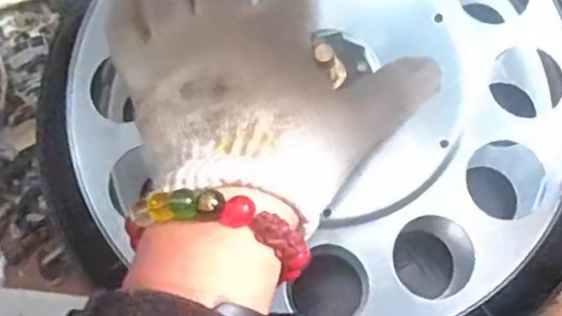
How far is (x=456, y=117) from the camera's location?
1.106 feet

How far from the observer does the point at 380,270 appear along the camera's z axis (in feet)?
1.085

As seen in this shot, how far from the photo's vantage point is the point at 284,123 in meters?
0.293

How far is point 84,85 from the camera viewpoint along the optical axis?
0.368 metres

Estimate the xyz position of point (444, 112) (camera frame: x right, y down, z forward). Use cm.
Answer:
(8.3, -2.3, 33.8)

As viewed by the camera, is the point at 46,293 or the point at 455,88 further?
the point at 46,293

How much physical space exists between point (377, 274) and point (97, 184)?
146mm

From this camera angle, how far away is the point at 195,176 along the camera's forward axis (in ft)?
0.926

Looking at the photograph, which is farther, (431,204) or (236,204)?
(431,204)

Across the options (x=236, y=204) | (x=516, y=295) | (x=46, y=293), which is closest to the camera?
(x=236, y=204)

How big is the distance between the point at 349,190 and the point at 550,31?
0.441 feet

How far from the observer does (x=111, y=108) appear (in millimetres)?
373

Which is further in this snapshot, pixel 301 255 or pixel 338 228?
pixel 338 228

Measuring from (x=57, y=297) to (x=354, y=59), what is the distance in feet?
0.751

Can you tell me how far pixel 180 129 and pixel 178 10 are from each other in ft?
0.216

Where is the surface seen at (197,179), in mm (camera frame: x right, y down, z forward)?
(-33, 8, 282)

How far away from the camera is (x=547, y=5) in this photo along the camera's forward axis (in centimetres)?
34.8

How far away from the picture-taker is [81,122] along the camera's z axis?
0.361 meters

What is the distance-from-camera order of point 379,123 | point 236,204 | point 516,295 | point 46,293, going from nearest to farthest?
1. point 236,204
2. point 379,123
3. point 516,295
4. point 46,293

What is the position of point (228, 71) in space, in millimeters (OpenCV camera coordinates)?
(-22, -38, 302)

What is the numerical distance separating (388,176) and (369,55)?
0.062 m

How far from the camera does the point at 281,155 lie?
28.8 centimetres

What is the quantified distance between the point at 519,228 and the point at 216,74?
16.3 cm
